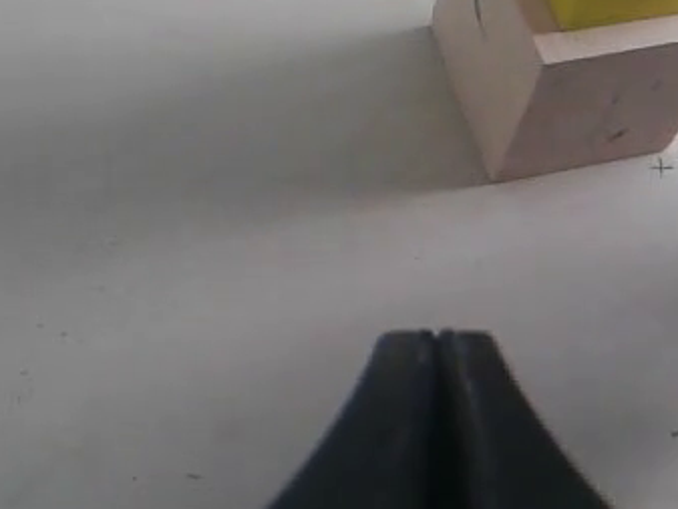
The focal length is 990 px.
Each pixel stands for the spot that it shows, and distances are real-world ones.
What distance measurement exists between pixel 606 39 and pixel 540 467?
250 mm

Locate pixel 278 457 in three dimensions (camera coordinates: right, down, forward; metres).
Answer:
(-0.018, 0.062, 0.321)

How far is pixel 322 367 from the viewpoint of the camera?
0.335 metres

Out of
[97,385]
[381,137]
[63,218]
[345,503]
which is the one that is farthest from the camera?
[381,137]

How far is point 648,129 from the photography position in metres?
0.367

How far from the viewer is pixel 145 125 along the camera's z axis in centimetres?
37.0

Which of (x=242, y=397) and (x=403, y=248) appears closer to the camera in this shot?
(x=242, y=397)

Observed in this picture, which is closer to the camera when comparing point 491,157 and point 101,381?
point 101,381

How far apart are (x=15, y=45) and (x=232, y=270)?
0.124m

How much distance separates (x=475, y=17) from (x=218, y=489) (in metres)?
0.182

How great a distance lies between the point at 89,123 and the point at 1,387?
9.9 centimetres

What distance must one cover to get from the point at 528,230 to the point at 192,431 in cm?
13.8

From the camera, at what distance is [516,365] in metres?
0.342

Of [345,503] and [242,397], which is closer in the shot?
[345,503]

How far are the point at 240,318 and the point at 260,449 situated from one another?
0.044 m

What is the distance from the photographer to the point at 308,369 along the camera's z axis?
334mm

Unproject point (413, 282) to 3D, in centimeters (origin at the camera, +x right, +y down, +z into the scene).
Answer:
(2.6, 1.0, 35.2)

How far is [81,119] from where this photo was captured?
369mm

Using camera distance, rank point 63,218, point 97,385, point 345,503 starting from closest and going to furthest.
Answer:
point 345,503
point 97,385
point 63,218

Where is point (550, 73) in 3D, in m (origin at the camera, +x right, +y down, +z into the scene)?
(0.068, -0.058, 0.310)

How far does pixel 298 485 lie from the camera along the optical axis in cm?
8.5

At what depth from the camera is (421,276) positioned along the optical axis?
0.354 meters

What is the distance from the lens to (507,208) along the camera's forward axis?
1.214 feet
